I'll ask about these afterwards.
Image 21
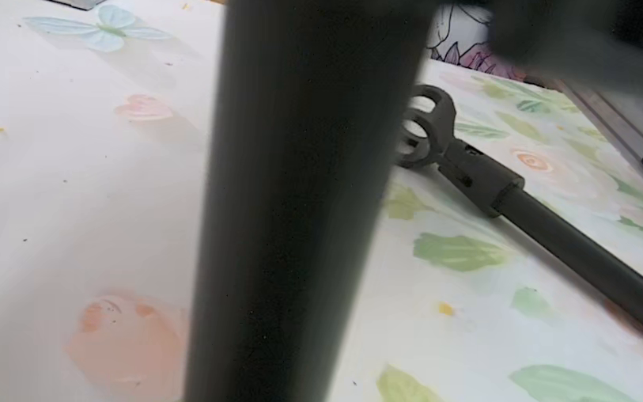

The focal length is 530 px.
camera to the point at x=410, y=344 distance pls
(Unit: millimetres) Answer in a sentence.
Looking through the camera, the point at x=410, y=344 is about 214mm away.
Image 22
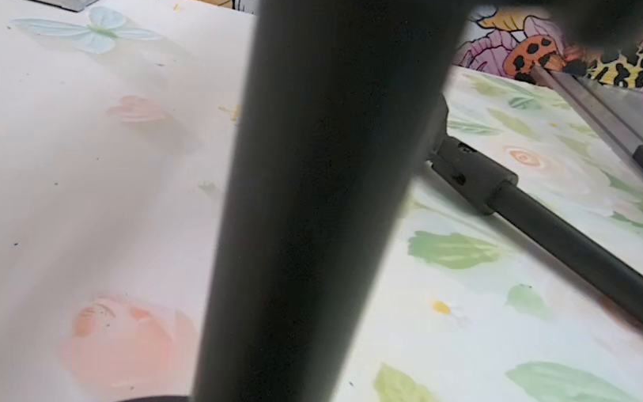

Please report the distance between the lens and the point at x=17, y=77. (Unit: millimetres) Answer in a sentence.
The camera depth at the point at x=17, y=77 is 304mm.
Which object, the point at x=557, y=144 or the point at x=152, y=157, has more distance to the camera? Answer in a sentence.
In this photo, of the point at x=557, y=144 and the point at x=152, y=157, the more distant one is the point at x=557, y=144.
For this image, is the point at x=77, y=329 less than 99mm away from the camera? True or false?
false
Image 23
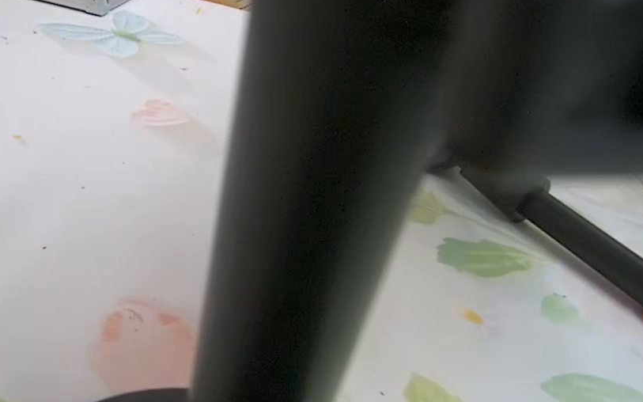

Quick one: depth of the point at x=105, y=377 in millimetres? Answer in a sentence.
The range from the camera to the point at x=105, y=377 is 156mm.
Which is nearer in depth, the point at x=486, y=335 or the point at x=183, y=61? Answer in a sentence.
Measured from the camera, the closer of the point at x=486, y=335 and the point at x=183, y=61 is the point at x=486, y=335.
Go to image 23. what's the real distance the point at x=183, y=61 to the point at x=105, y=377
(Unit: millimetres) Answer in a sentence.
The estimated distance from the point at x=105, y=377 to the point at x=183, y=61 is 286mm.
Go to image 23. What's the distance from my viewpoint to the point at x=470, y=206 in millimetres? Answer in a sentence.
The point at x=470, y=206 lies at roughly 317mm from the camera.
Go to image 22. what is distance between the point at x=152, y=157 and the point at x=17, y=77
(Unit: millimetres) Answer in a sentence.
The point at x=152, y=157 and the point at x=17, y=77 are 116mm apart.
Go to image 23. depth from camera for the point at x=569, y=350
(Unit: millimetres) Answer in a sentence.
The camera depth at the point at x=569, y=350 is 235mm.
